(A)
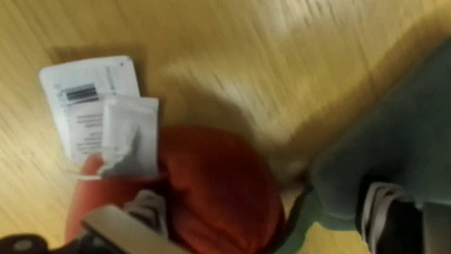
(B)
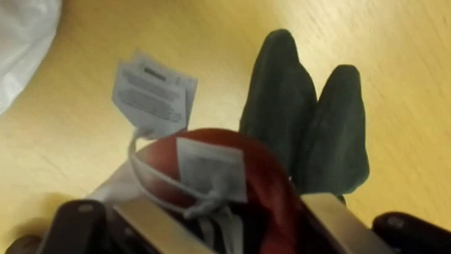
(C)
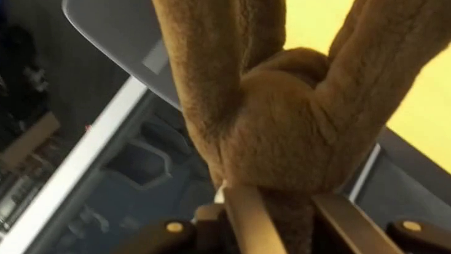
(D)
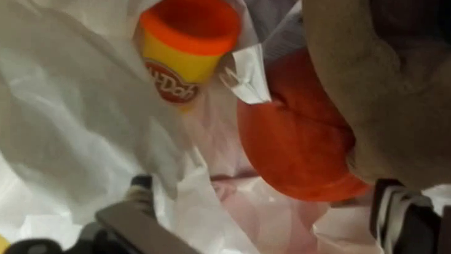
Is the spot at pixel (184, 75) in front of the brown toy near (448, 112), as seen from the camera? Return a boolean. false
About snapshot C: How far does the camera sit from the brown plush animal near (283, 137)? 13.2 centimeters
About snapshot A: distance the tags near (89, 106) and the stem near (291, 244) 9.4 centimeters
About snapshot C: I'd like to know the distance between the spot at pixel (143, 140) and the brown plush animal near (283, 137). 340.2 centimeters
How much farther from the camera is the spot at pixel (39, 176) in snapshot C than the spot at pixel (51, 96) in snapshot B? 615.0 centimeters
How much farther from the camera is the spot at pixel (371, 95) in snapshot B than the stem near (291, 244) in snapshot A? 15.1 centimeters
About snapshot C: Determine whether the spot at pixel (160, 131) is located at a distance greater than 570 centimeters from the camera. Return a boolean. false
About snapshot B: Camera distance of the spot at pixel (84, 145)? 33.1 centimeters
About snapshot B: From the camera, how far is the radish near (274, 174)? 12.8 centimeters
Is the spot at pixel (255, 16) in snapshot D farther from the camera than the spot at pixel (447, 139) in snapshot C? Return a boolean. false
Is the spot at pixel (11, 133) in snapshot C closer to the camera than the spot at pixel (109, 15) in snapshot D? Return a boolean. false
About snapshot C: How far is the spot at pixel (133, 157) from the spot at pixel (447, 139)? 286.6 centimeters
